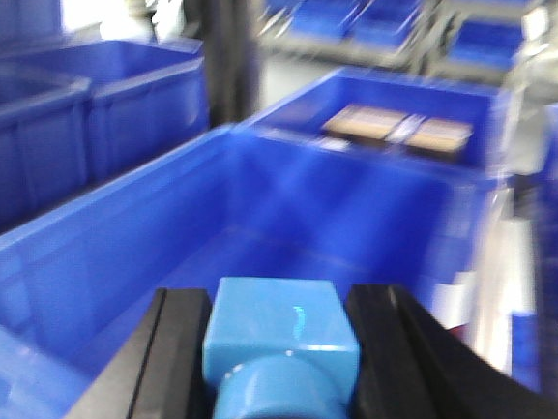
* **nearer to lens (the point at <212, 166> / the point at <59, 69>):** point at <212, 166>
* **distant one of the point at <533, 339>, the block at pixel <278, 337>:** point at <533, 339>
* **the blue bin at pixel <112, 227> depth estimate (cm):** 48.2
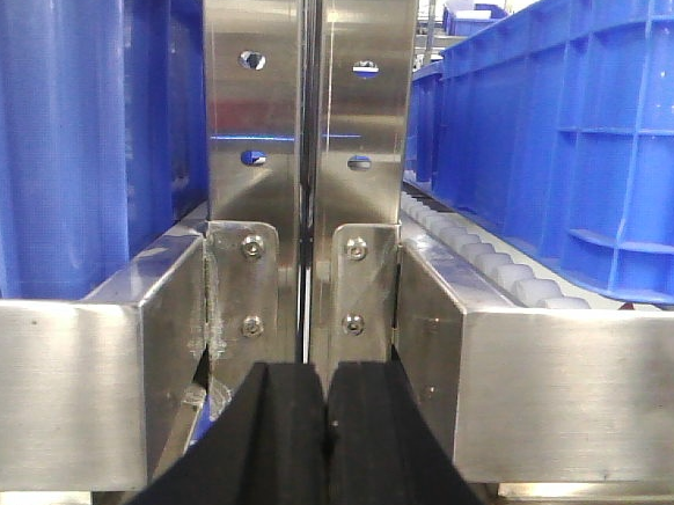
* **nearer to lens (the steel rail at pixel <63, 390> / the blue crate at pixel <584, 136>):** steel rail
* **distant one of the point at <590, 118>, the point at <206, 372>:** point at <206, 372>
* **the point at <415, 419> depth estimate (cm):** 9.1
